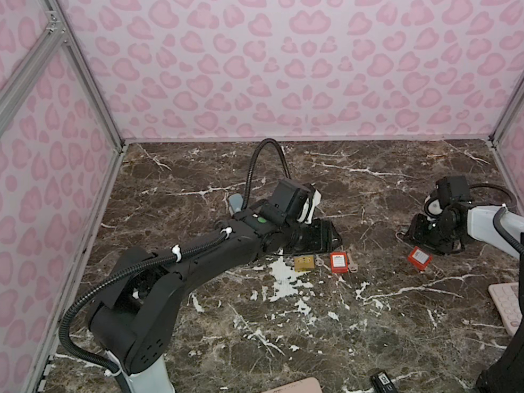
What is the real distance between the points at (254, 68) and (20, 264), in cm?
71.4
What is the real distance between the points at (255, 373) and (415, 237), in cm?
44.6
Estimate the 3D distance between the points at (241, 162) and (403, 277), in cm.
55.0
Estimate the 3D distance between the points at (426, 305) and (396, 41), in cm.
65.1
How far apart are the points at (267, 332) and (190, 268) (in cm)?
42.1
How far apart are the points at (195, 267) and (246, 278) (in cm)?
44.0
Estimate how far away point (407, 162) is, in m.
1.18
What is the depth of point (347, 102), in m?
1.17
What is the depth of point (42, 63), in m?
0.85
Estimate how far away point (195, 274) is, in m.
0.52
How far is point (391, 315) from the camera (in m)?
0.89
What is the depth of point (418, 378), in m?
0.81
